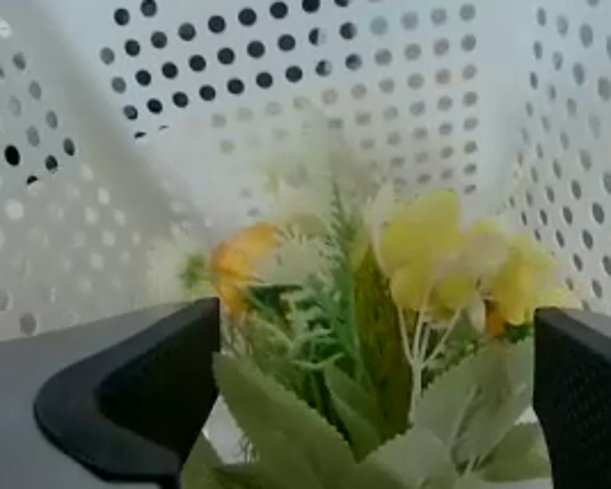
1. Tell me the distance from the viewpoint to the spot at (591, 81). Use centimetres.
That's 9.6 centimetres.
2. Tell me the distance from the viewpoint to the spot at (179, 7). Use centimetres.
That's 13.7 centimetres.
3. Tell me the distance from the viewpoint to the spot at (56, 46). Use centimetres.
That's 14.2 centimetres.
4. Tell me the distance from the viewpoint to the spot at (449, 83). Use centimetres.
That's 15.7 centimetres.
5. Tell me the distance from the viewpoint to the spot at (159, 62). Use centimetres.
That's 15.6 centimetres.
